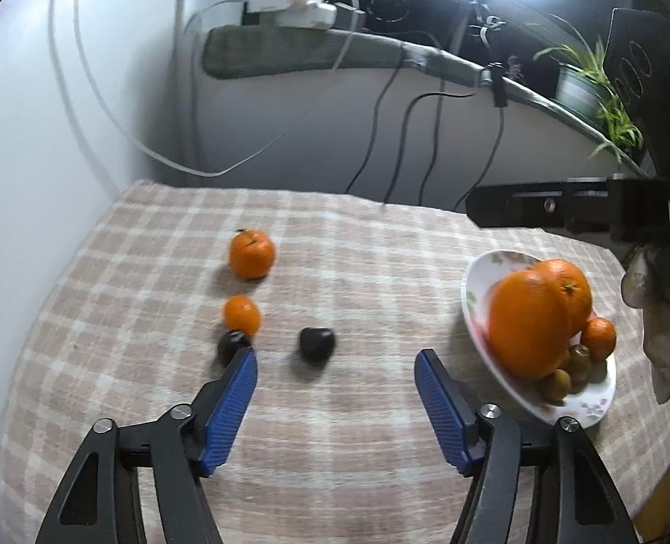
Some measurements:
> camera to the spot at pixel <565, 127> distance pls
Depth: 35.0 centimetres.
> Now determine: the spot at pixel <381, 87> or the spot at pixel <401, 423>, which is farther from the camera?
It would be the spot at pixel <381, 87>.
> Okay, the spot at pixel <456, 60> versus the spot at pixel <140, 396>: which one's closer to the camera?
I'd say the spot at pixel <140, 396>.
> What's the range from the camera to the spot at pixel <234, 392>?
Depth: 8.7 centimetres.
> Could you estimate how far the spot at pixel <395, 211> is from the camera?
It's 31.7 centimetres away.
